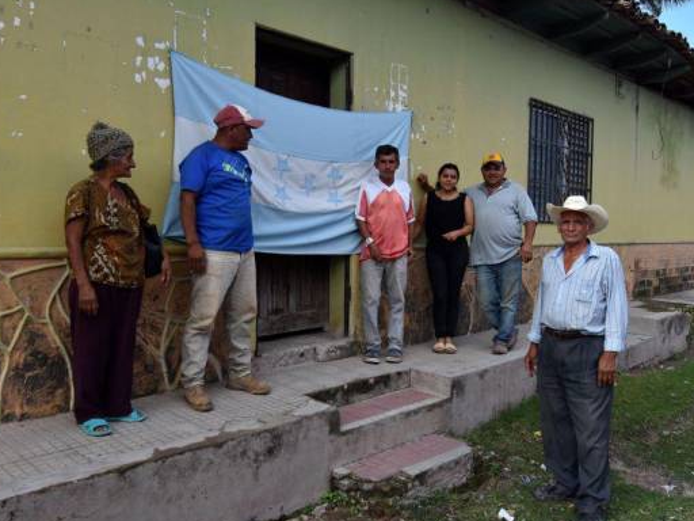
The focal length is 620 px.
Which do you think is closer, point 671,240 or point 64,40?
point 64,40

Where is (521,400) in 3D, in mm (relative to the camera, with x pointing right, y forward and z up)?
(1517, 5383, -1223)

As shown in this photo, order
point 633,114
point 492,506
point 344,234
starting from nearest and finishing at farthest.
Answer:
point 492,506 < point 344,234 < point 633,114

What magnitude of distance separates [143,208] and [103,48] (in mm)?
1024

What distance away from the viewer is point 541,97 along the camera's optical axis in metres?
7.33

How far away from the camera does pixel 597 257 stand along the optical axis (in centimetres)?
336

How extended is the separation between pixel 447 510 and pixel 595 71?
6.69 m

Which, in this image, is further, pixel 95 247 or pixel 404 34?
pixel 404 34

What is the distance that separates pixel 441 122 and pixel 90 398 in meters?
4.15

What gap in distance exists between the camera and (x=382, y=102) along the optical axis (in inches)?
214

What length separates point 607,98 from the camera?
28.1 feet

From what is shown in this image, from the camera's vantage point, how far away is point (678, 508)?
12.0 feet

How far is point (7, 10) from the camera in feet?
10.8

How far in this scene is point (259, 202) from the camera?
4.36 metres

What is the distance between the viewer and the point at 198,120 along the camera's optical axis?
4.07 metres

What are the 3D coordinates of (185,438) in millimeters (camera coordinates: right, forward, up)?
(-819, 3106, -901)

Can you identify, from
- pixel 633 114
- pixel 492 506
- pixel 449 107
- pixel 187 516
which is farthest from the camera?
pixel 633 114

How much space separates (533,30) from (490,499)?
544 cm

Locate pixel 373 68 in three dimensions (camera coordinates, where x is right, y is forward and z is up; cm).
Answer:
(23, 536, 165)

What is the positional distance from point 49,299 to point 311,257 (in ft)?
7.56

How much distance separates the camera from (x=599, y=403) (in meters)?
3.39

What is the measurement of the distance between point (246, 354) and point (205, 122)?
155 cm

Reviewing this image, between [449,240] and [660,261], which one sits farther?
[660,261]
